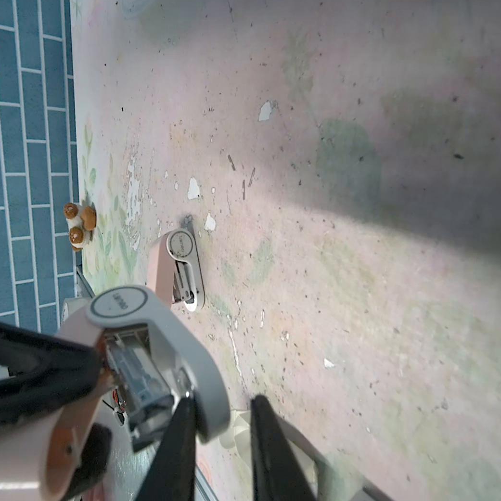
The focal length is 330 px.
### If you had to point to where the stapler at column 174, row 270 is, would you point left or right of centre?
left

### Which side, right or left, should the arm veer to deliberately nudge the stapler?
left

